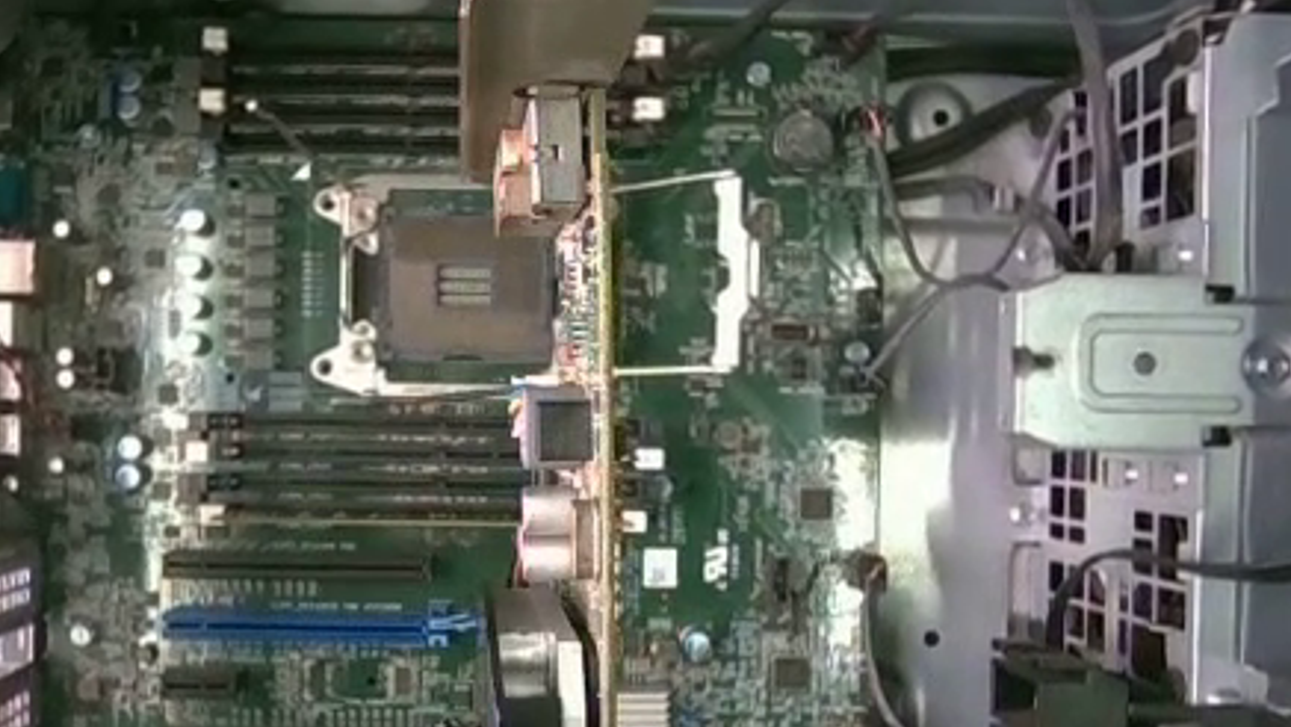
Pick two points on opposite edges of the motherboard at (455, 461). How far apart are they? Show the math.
Actual size ≈ 28.6 cm
Opposite edges: (38, 468), (876, 455)
Size in the image = √((876 - 38)² + (468 - 455)²) = 838 px
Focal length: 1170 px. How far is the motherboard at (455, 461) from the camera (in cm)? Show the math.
Distance = focal length × actual size / size in the image = 1170 × 28.6 / 838 = 39.9 cm
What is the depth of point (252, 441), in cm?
39.4
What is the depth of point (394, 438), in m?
0.396
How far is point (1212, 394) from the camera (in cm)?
31.9
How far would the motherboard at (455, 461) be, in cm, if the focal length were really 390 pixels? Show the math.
Distance = focal length × actual size / size in the image = 390 × 28.6 / 838 = 13.3 cm
